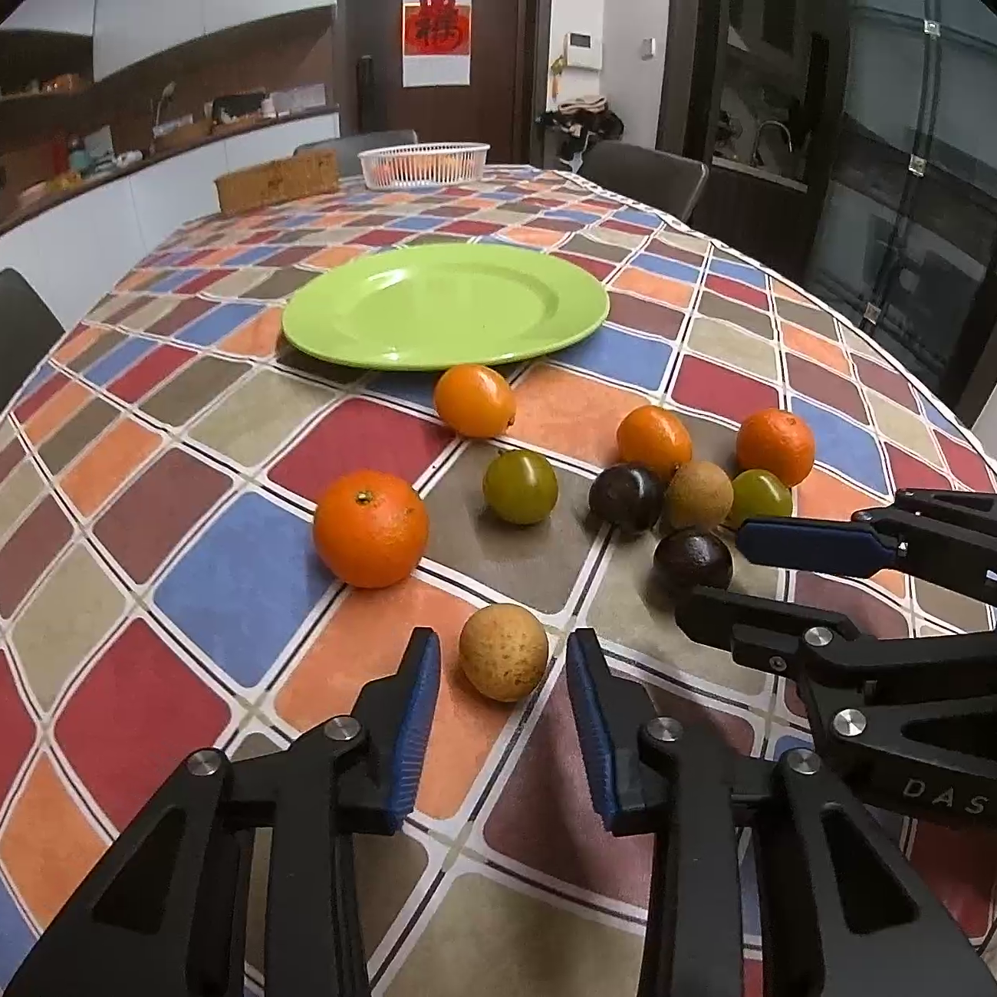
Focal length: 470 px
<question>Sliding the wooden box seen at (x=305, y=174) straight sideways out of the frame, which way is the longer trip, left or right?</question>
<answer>Right</answer>
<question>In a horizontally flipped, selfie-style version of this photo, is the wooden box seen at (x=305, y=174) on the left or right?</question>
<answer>Right</answer>
